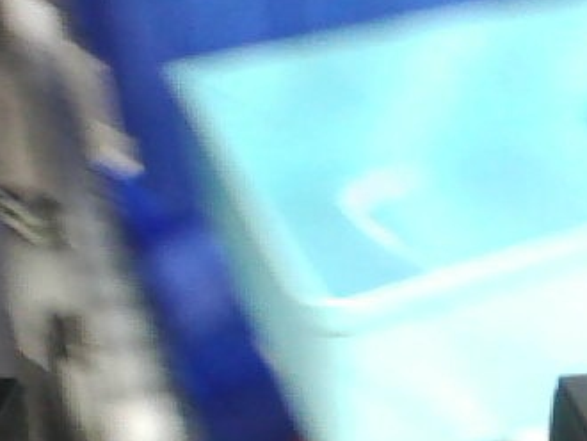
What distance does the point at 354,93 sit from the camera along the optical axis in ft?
1.647

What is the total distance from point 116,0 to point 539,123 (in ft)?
0.899

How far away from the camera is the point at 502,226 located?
1.651 feet

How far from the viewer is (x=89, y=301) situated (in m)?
0.523

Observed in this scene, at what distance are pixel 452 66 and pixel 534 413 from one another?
0.236 m

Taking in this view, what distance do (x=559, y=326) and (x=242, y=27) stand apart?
0.843 feet

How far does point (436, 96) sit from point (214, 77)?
5.47 inches

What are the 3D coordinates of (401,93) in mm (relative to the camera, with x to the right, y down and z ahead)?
(63, -75, 514)

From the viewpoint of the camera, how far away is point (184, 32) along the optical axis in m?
0.488

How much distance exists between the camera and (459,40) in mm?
511

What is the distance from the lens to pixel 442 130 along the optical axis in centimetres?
53.6

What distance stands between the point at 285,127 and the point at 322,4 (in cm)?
7.6

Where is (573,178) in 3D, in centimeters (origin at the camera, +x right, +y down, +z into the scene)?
(16.9, -2.5, 53.3)

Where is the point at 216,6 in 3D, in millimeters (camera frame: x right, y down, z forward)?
(-43, -120, 484)

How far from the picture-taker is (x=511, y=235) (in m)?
0.496

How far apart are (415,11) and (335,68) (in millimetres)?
78

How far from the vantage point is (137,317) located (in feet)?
1.738

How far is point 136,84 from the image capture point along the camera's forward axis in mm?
510
